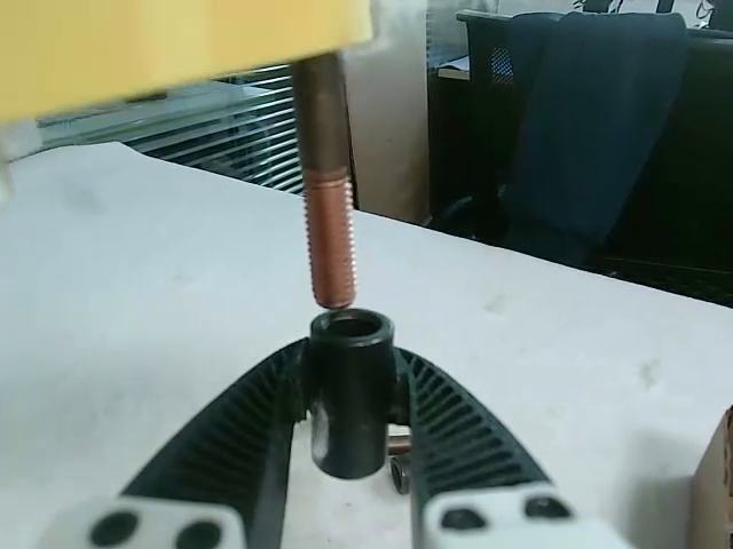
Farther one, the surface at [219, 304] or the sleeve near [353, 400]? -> surface at [219, 304]
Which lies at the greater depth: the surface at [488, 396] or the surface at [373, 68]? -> surface at [373, 68]
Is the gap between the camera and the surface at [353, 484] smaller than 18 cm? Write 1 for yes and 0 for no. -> 0
